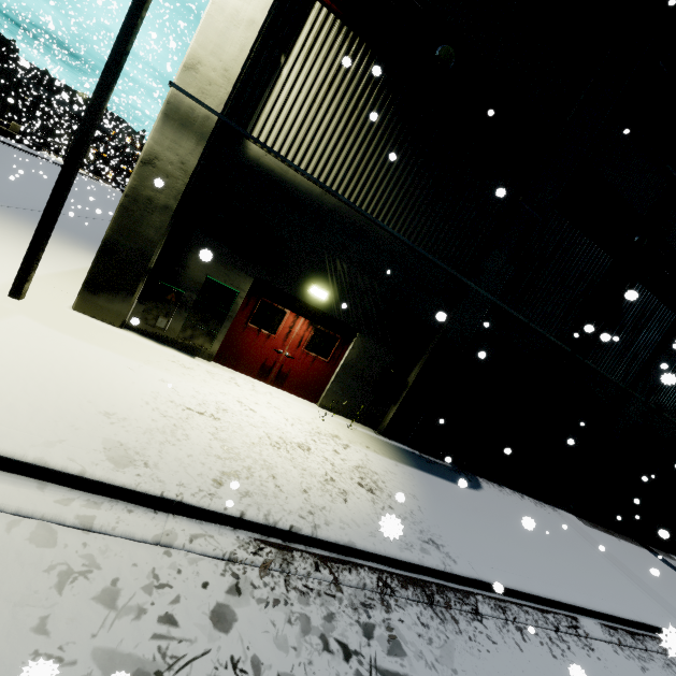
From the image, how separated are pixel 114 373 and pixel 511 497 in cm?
1145

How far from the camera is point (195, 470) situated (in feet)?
15.0

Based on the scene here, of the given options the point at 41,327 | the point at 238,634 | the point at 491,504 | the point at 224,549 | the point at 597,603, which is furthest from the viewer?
the point at 491,504

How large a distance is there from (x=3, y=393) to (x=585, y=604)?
1022 centimetres

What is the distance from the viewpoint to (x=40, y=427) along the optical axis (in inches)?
154

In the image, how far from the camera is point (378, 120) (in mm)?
7812

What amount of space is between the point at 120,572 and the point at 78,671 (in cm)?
79

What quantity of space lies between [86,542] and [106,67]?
23.3 feet

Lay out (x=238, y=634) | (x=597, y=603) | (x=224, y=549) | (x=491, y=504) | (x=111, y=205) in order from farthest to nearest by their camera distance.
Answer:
1. (x=111, y=205)
2. (x=491, y=504)
3. (x=597, y=603)
4. (x=224, y=549)
5. (x=238, y=634)

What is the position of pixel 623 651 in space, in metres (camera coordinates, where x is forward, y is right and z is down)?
(6.49, 5.35, 5.88)

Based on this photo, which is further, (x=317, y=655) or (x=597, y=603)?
(x=597, y=603)

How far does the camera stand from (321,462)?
6.58 meters

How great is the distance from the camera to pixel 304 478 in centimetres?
576

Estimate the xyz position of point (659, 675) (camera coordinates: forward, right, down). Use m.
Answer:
(6.36, 5.89, 6.19)

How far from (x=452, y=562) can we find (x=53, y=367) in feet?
22.8

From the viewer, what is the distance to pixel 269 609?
362cm

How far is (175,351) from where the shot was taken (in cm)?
782

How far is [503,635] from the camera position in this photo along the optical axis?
5144 mm

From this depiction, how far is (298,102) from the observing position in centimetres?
731

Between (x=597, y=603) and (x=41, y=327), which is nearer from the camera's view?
(x=41, y=327)

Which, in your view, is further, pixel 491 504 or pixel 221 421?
pixel 491 504

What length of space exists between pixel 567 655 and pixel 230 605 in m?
5.70

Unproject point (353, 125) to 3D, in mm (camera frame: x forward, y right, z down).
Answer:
(7700, 337, -4772)
